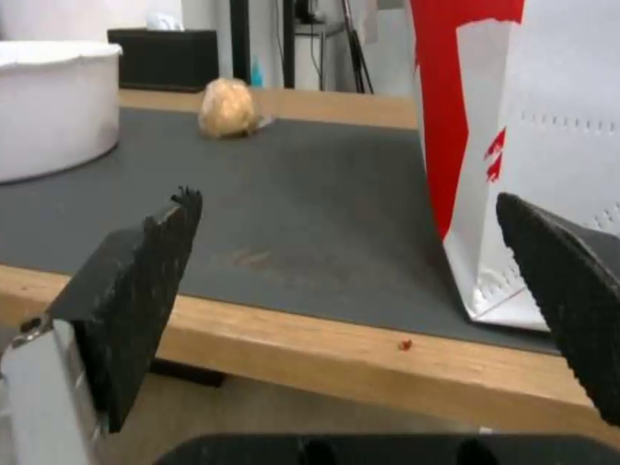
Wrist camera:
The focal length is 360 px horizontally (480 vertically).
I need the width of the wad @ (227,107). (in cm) 8.1
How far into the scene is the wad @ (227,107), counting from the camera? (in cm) 49.3
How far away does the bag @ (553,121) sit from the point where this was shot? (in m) 0.193
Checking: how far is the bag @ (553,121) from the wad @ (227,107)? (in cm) 40.0
